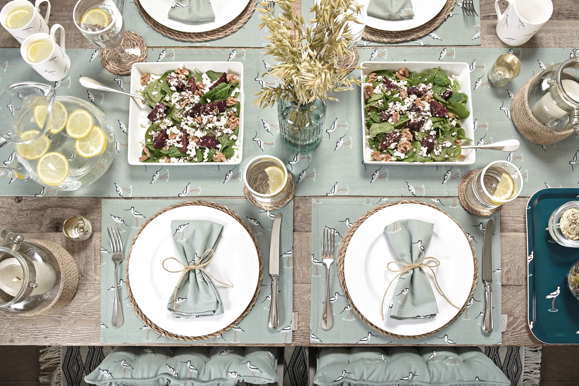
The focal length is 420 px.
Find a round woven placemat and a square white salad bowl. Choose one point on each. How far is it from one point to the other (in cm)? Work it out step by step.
Round woven placemat: at (234, 322), depth ≈ 88.4 cm
Square white salad bowl: at (144, 110), depth ≈ 93.0 cm
Offset in the image plane ≈ 50.4 cm
Depth offset = 93.0 - 88.4 = 4.6 cm
Straight-line distance = √(offset in the image plane² + depth offset²) = √(50.4² + 4.6²) = 50.6 cm
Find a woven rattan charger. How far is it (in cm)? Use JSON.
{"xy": [343, 278], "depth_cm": 89.3}
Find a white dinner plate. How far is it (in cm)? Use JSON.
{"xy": [222, 267], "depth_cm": 89.3}
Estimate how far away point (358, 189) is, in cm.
93.1
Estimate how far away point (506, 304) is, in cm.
91.5
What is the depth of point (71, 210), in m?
0.943
